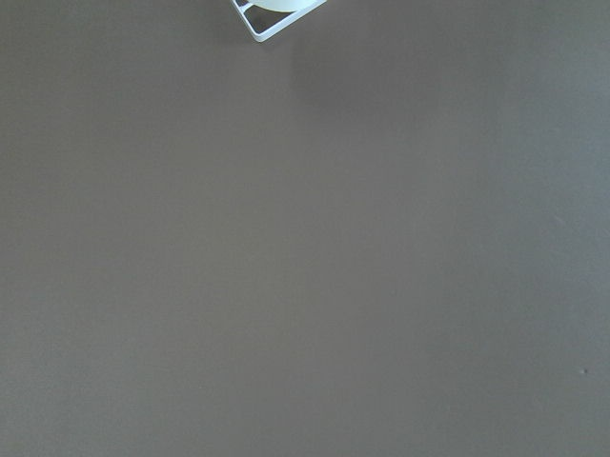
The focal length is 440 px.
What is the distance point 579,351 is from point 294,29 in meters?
0.319

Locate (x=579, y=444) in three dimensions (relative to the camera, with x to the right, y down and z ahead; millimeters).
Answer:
(207, 161, 333)

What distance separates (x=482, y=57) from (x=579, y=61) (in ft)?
0.246

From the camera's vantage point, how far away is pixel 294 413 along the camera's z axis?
0.323 m

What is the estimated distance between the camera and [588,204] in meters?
0.332

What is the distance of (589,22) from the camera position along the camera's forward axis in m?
0.332

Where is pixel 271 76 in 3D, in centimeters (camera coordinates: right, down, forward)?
(-2.5, -11.1, 31.7)

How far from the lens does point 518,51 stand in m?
0.328

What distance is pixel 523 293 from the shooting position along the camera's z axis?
1.086ft

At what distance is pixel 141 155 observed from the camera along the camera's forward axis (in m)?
0.318

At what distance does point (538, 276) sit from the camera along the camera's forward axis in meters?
0.332

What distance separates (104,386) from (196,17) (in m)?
0.274

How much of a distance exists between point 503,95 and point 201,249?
0.250m

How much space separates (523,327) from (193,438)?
0.256 metres

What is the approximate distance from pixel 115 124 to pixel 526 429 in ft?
1.241

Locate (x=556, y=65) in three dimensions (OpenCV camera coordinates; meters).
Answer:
(0.187, -0.124, 0.330)

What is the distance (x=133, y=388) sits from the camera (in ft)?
1.054

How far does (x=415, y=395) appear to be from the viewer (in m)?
0.328
